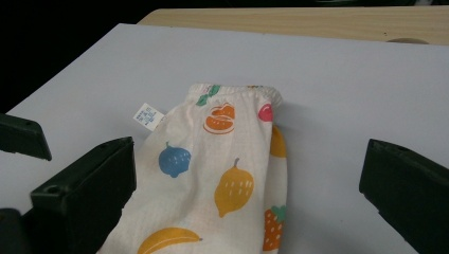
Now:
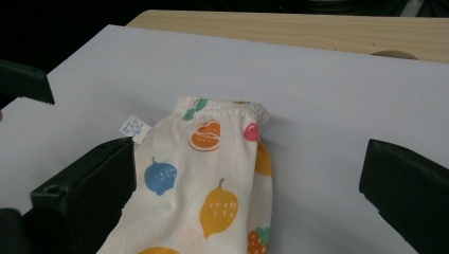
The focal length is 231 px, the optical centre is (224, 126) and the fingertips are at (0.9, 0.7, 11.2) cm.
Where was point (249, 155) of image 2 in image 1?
[264, 134]
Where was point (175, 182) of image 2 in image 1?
[189, 165]
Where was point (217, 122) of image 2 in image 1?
[231, 105]
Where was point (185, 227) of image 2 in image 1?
[200, 207]
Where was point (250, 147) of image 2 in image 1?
[265, 127]
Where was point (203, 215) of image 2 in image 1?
[218, 195]
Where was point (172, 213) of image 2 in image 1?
[186, 194]
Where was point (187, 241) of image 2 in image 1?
[203, 221]
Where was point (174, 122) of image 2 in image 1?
[187, 108]
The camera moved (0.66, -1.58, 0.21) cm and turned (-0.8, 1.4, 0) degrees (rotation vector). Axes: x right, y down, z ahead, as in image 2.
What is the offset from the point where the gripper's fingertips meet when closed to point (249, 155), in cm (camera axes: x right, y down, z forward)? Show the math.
Same point in image 1: (264, 134)
Lens distortion: small
Without the rotation = (264, 134) rotated by (0.8, -1.4, 0) degrees = (258, 131)
Disparity in y = 131 - 155 = -24 px
Pixels from centre = 131 - 126 = 5 px
Depth = (focal length * move down - pixels from centre * move ahead) / disparity = (231 * (-1.58) - 5 * 0.21) / (-24) = (-364.98 - 1.05) / (-24) = -366.03 / (-24) = 15.3 cm
Right of the camera = (x - centre x) * depth / focal length = (249 - 224) * 15.3 / 231 = 1.7 cm
Down from the camera = (y - centre y) * depth / focal length = (155 - 126) * 15.3 / 231 = 1.9 cm
From the fingertips = (right, down, depth) - fingertips = (1.7, 1.9, 15.3) - (0.9, 0.7, 11.2) = (0.8, 1.2, 4.1) cm
Between the fingers? no
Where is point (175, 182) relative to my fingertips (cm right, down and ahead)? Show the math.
Same point in image 1: (189, 165)
Lens distortion: small
Without the rotation = (189, 165) rotated by (0.8, -1.4, 0) degrees = (183, 162)
Disparity in y = 162 - 182 = -20 px
Pixels from centre = 162 - 126 = 36 px
Depth = (focal length * move down - pixels from centre * move ahead) / disparity = (231 * (-1.58) - 36 * 0.21) / (-20) = (-364.98 - 7.56) / (-20) = -372.54 / (-20) = 18.6 cm
Right of the camera = (x - centre x) * depth / focal length = (175 - 224) * 18.6 / 231 = -3.9 cm
Down from the camera = (y - centre y) * depth / focal length = (182 - 126) * 18.6 / 231 = 4.5 cm
From the fingertips = (right, down, depth) - fingertips = (-3.9, 4.5, 18.6) - (0.9, 0.7, 11.2) = (-4.8, 3.8, 7.4) cm
Between the fingers? no
